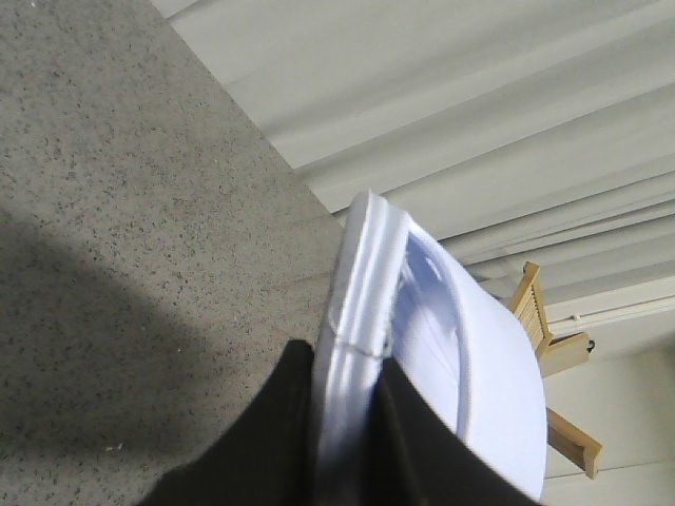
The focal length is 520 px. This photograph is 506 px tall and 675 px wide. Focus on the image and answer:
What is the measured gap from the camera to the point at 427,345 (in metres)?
0.142

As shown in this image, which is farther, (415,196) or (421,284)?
(415,196)

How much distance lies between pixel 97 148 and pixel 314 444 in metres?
0.313

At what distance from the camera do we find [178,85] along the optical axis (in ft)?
1.535

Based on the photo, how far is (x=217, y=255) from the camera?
0.450m

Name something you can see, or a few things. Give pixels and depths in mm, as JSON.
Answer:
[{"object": "speckled stone table", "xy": [95, 210], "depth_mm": 328}]

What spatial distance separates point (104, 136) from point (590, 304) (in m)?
1.207

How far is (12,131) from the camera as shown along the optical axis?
0.284 m

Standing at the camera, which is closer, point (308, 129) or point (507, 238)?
point (308, 129)

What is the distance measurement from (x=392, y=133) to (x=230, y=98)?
22.3cm

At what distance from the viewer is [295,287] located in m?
0.591

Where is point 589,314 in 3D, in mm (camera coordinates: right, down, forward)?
(631, 208, 1319)

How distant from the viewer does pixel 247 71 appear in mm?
544

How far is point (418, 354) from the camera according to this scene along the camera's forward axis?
5.47 inches

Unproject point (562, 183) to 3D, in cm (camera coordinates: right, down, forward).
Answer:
(34.8, -7.5, 81.0)

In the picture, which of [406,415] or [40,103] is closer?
[406,415]

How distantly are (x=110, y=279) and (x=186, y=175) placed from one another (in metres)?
0.138

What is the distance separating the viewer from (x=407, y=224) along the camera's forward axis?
0.377ft
